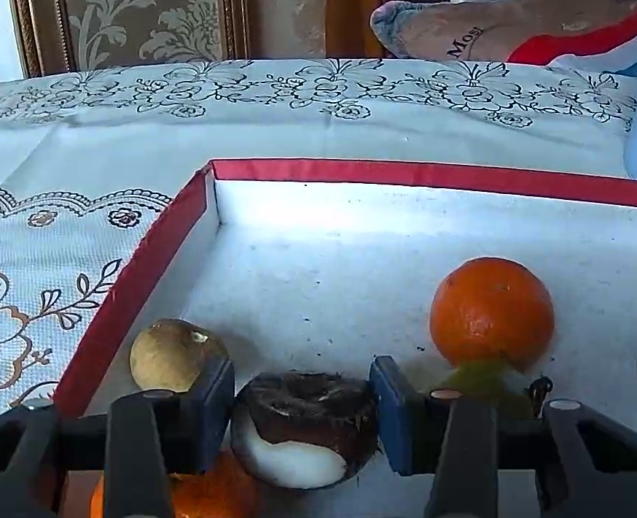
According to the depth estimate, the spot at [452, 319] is 0.18 m from the camera.
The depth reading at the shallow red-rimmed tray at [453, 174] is 0.25 m.
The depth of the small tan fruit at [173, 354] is 0.17 m.
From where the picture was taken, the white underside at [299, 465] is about 0.13 m away.
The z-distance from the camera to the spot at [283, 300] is 0.22 m.
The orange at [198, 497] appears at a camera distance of 0.12 m.
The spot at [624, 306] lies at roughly 0.21 m from the camera.
